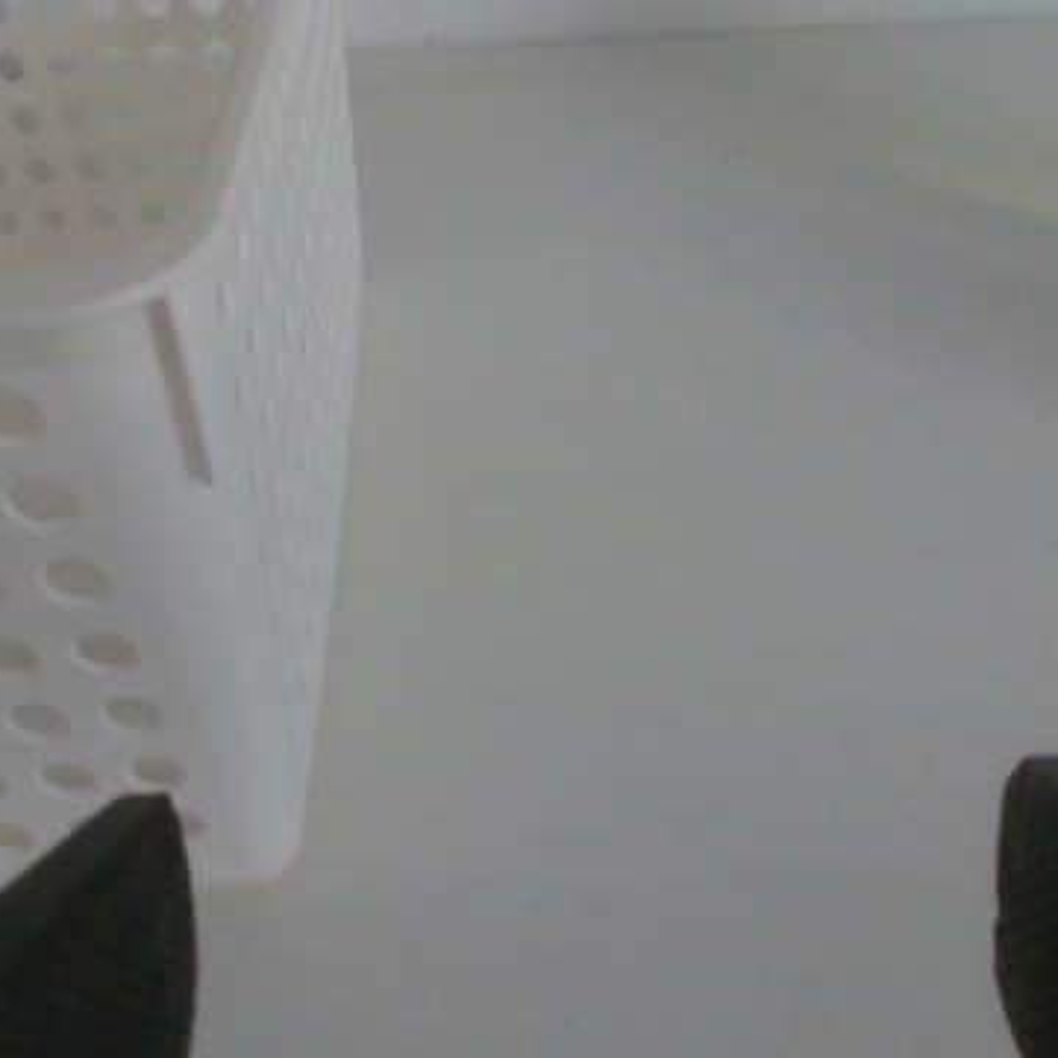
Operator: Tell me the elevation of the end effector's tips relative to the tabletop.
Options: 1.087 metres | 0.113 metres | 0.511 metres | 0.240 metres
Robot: 0.113 metres
